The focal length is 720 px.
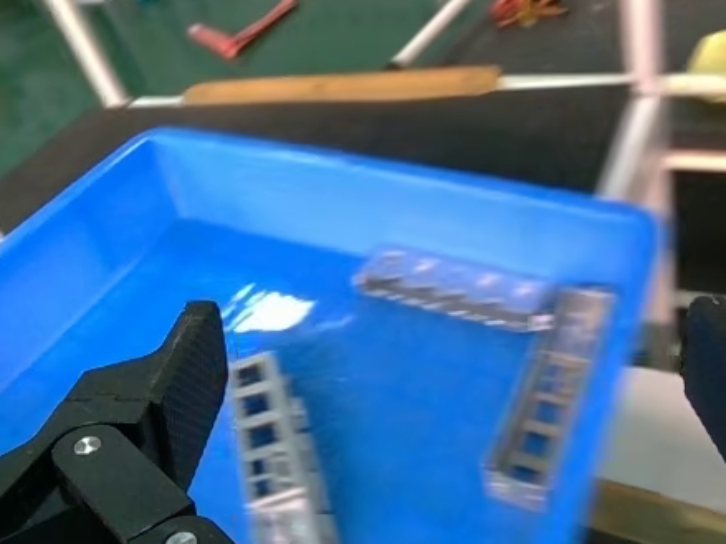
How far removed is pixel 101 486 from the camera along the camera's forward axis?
0.098 m

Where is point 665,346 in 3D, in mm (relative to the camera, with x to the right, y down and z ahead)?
(338, 83, 779)

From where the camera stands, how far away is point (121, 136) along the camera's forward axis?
2.740 feet

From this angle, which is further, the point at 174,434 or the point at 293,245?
the point at 293,245

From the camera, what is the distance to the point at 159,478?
9.9cm

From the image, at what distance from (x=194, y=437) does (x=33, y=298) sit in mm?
360

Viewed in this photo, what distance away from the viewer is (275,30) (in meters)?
3.837

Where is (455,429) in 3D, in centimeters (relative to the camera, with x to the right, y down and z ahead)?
(4.9, 8.2, 37.2)

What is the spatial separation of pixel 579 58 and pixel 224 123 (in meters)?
0.652

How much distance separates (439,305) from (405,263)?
1.46 inches

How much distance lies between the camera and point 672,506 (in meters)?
0.513

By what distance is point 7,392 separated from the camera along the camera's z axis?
440 millimetres

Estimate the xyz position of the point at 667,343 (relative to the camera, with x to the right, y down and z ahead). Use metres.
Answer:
(0.339, 0.079, 0.778)

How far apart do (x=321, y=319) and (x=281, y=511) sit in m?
0.146

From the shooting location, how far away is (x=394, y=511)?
0.344m

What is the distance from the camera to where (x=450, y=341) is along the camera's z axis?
0.417 meters

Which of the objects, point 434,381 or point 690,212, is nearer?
point 434,381

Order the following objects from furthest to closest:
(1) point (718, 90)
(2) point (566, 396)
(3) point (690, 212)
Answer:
(3) point (690, 212) > (1) point (718, 90) > (2) point (566, 396)

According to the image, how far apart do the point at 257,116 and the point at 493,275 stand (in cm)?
41.6

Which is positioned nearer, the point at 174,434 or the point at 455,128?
the point at 174,434

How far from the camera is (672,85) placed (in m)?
0.930

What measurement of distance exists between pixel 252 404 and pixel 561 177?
11.70 inches

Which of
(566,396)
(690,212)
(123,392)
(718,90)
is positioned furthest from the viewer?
(690,212)
